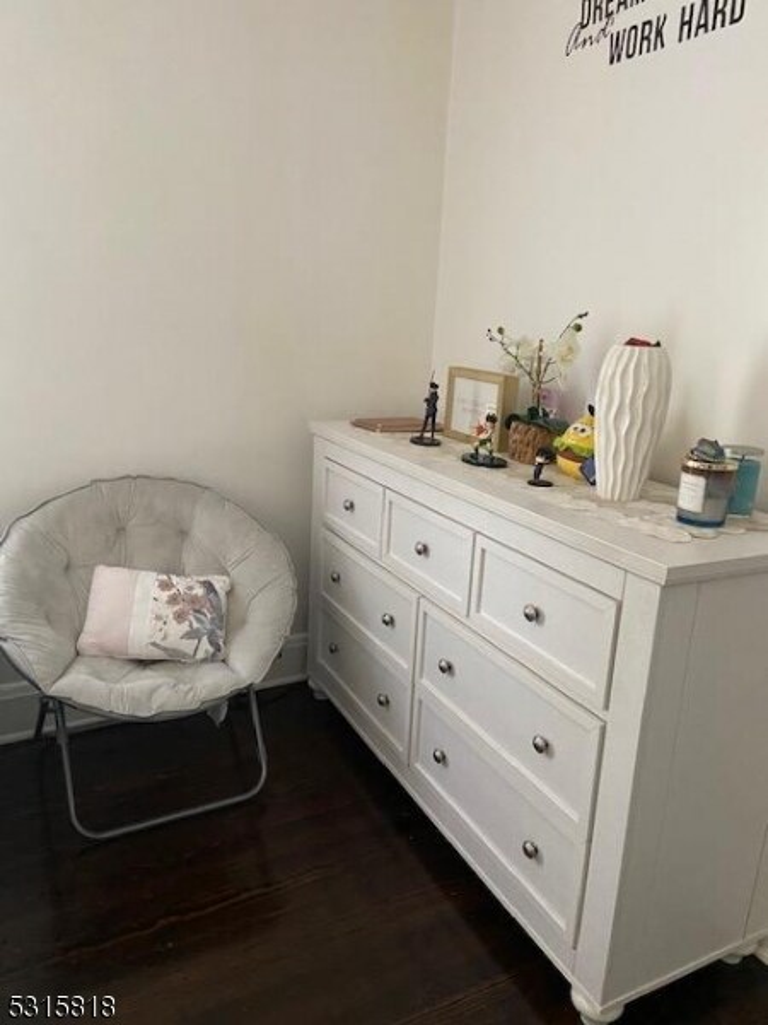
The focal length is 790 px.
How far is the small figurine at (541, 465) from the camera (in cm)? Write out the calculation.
Endpoints: (542, 447), (540, 487)
Physical size: about 9.3 cm
Size in the image = sqrt((542 - 540)^2 + (487 - 447)^2) = 40 px
Distance from the camera = focal length * physical size / size in the image = 790 * 9.3 / 40 = 183.7 cm
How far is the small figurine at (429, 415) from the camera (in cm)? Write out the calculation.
Endpoints: (432, 378), (434, 447)
Physical size: about 19.7 cm
Size in the image = sqrt((434 - 432)^2 + (447 - 378)^2) = 69 px
Distance from the camera = focal length * physical size / size in the image = 790 * 19.7 / 69 = 225.6 cm
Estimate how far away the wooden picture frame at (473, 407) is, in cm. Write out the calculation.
Endpoints: (480, 369), (469, 444)
Physical size: about 21.6 cm
Size in the image = sqrt((480 - 469)^2 + (444 - 369)^2) = 76 px
Distance from the camera = focal length * physical size / size in the image = 790 * 21.6 / 76 = 224.5 cm
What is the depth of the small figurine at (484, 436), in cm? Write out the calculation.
Endpoints: (489, 410), (489, 468)
Physical size: about 15.1 cm
Size in the image = 468 - 410 = 58 px
Distance from the camera = focal length * physical size / size in the image = 790 * 15.1 / 58 = 205.7 cm
